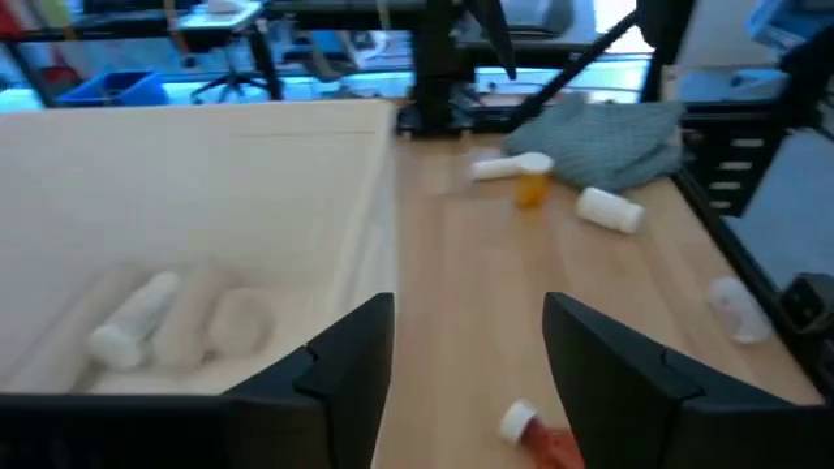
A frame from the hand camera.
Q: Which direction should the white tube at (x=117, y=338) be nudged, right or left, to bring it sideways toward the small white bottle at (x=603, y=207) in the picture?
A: right
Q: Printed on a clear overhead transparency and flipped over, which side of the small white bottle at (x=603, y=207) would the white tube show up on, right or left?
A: right
